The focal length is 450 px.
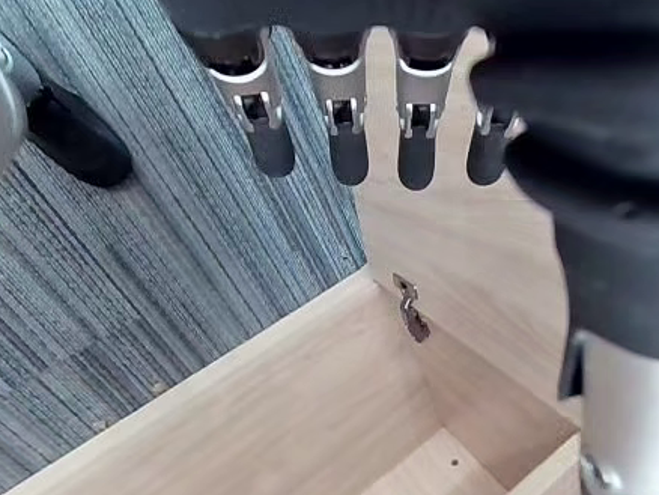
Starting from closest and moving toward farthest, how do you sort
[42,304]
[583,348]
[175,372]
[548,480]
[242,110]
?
1. [583,348]
2. [242,110]
3. [548,480]
4. [42,304]
5. [175,372]

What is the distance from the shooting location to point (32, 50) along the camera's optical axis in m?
0.53

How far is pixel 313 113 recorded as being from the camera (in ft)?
2.13

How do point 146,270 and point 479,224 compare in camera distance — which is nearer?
point 479,224

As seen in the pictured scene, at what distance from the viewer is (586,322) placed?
5.8 cm

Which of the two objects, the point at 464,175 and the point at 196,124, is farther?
the point at 196,124

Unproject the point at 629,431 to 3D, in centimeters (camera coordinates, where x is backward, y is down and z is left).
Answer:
(-5.6, 2.5, -4.0)

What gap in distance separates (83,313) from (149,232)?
128mm

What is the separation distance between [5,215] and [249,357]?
0.32 metres

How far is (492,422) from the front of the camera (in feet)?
1.82

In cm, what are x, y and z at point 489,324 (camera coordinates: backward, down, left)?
(-43.2, 7.6, -15.9)

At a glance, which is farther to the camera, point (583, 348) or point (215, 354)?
point (215, 354)

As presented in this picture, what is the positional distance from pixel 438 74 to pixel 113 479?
2.221 ft

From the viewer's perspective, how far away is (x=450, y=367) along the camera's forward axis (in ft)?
1.94

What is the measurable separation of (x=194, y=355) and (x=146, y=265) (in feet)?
0.49

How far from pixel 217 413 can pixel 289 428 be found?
0.362 ft

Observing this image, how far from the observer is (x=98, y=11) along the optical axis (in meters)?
0.54

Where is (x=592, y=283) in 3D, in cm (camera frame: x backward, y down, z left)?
(-5.4, 0.5, -3.4)

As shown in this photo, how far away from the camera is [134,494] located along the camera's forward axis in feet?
2.10

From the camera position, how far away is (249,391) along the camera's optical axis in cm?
66.3

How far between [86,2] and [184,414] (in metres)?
0.50

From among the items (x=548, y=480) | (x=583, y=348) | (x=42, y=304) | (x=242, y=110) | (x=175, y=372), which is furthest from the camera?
(x=175, y=372)

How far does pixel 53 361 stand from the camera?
623mm
